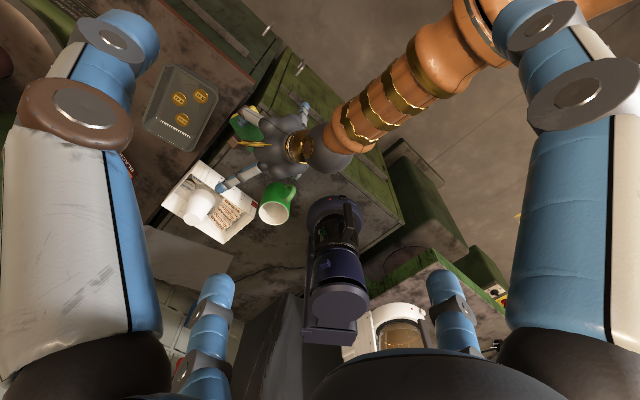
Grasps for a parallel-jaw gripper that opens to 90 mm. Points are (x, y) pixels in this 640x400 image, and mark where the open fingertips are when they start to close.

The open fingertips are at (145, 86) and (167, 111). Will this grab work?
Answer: Yes

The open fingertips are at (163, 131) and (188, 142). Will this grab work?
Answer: No

